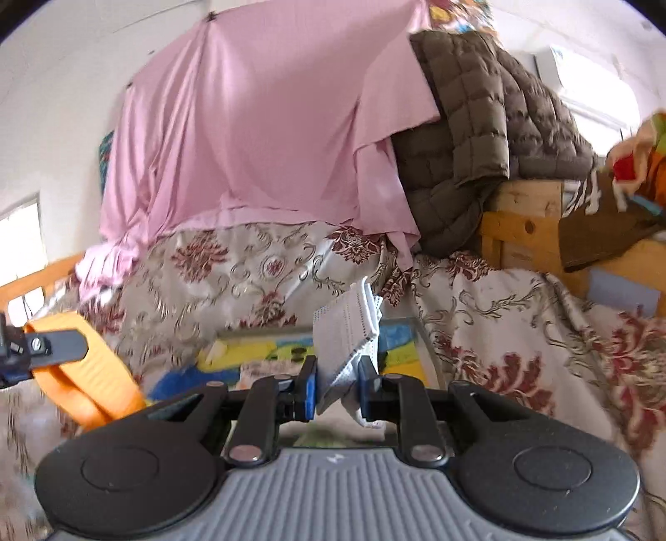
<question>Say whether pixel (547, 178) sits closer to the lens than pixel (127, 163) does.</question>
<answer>Yes.</answer>
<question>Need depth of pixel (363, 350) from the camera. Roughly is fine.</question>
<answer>122 millimeters.</answer>
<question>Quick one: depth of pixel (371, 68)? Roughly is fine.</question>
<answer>773 millimeters.</answer>
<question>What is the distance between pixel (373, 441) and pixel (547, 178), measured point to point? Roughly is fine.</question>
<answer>633 millimeters.</answer>
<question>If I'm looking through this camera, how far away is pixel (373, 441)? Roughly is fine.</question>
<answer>217 millimeters.</answer>
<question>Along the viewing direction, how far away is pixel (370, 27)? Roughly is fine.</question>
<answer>873 millimeters.</answer>
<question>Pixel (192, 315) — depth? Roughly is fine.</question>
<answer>534 millimeters.</answer>
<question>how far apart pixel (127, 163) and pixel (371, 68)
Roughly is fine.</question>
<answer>938 millimeters.</answer>
